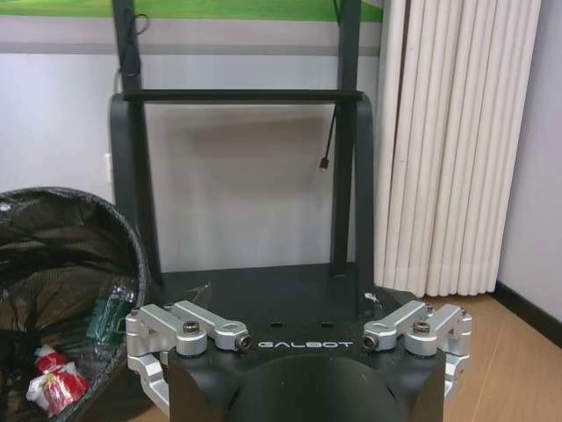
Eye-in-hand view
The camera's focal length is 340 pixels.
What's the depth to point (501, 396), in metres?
Approximately 0.689 m
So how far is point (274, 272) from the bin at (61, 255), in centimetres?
Approximately 70.2 cm
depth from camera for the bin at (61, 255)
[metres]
Approximately 0.369 m
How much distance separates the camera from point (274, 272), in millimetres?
Approximately 1021 mm
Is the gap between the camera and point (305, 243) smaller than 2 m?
Yep
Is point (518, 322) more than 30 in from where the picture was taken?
Yep
